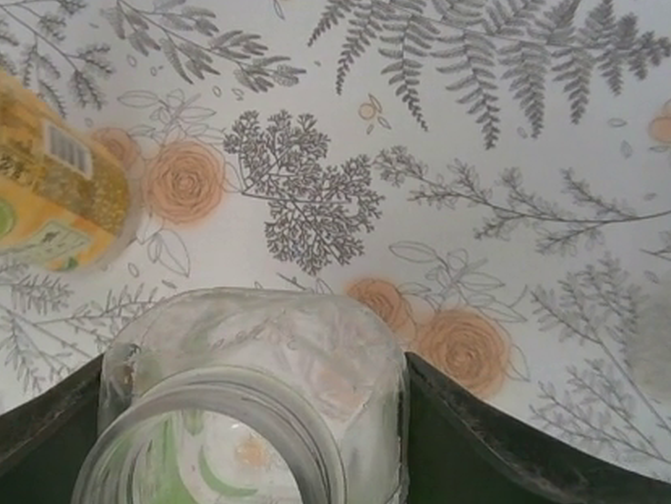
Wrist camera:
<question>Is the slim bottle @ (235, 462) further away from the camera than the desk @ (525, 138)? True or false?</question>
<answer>false</answer>
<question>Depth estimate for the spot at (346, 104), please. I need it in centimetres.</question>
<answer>29.8 centimetres</answer>
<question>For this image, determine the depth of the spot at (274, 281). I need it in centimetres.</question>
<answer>28.5 centimetres</answer>
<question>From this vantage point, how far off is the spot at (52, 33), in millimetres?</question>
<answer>317 millimetres</answer>
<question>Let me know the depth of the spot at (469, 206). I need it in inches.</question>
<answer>11.2 inches</answer>
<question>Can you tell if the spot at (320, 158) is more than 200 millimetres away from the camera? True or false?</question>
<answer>true</answer>
